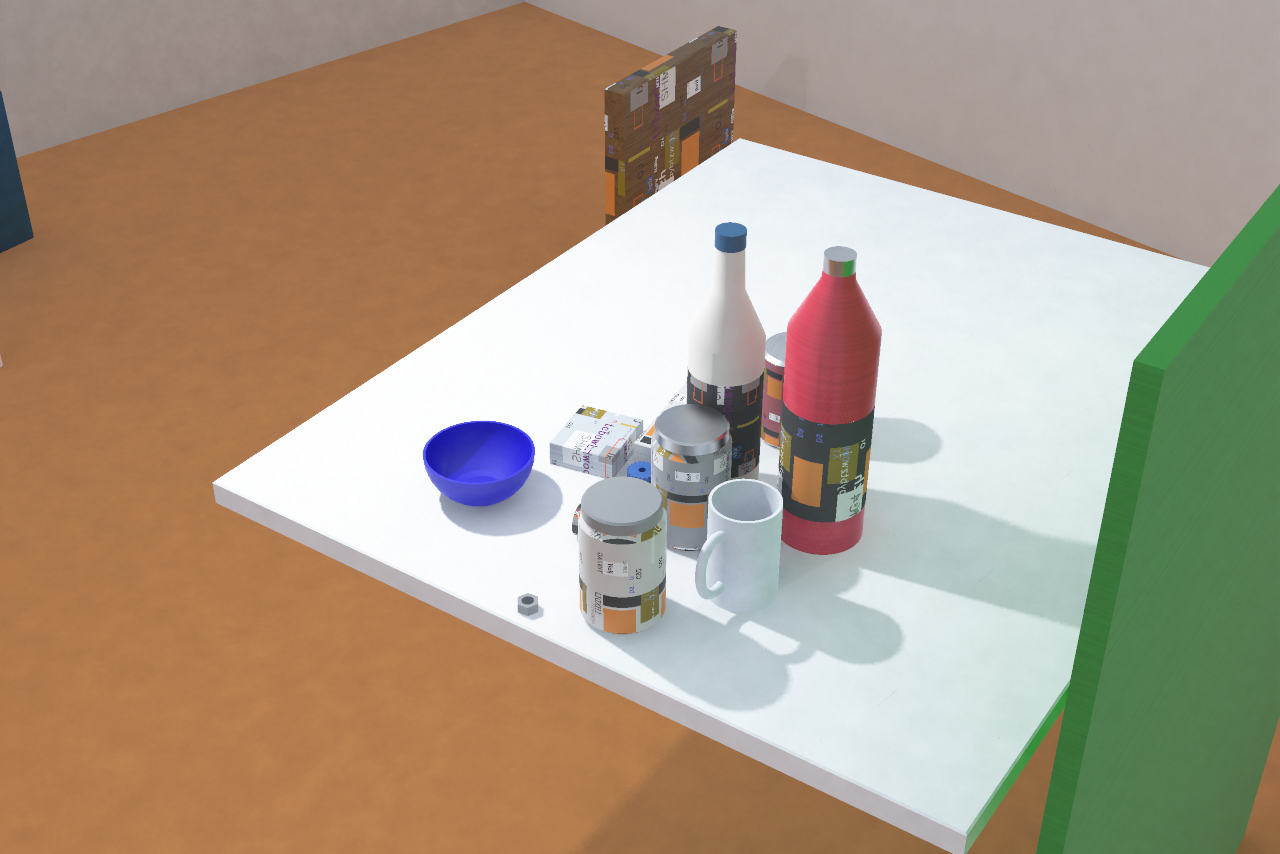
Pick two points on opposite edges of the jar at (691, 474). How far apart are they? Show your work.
True span ~ 14.4 cm
Opposite edges: (691, 404), (691, 550)
Span in pixels = 550 - 404 = 146 px
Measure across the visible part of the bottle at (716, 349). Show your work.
True span ~ 7.4 cm
Opposite edges: (688, 349), (764, 351)
Span in pixels = sqrt((764 - 688)**2 + (351 - 349)**2) = 76 px
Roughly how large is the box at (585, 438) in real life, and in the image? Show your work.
True span ~ 8.2 cm
Opposite edges: (558, 432), (633, 451)
Span in pixels = sqrt((633 - 558)**2 + (451 - 432)**2) = 77 px
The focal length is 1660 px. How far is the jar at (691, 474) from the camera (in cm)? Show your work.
Distance = focal length * true span / span in pixels = 1660 * 14.4 / 146 = 163.7 cm
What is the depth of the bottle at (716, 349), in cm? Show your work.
Distance = focal length * true span / span in pixels = 1660 * 7.4 / 76 = 161.6 cm
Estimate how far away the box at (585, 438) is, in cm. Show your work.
Distance = focal length * true span / span in pixels = 1660 * 8.2 / 77 = 176.8 cm
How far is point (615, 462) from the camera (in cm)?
173.8
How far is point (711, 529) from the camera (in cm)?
153.6
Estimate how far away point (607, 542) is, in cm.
147.5
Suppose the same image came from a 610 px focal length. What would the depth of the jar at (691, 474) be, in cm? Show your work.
Distance = focal length * true span / span in pixels = 610 * 14.4 / 146 = 60.2 cm
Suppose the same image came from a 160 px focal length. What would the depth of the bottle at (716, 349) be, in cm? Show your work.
Distance = focal length * true span / span in pixels = 160 * 7.4 / 76 = 15.6 cm
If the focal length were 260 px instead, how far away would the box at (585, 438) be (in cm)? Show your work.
Distance = focal length * true span / span in pixels = 260 * 8.2 / 77 = 27.7 cm
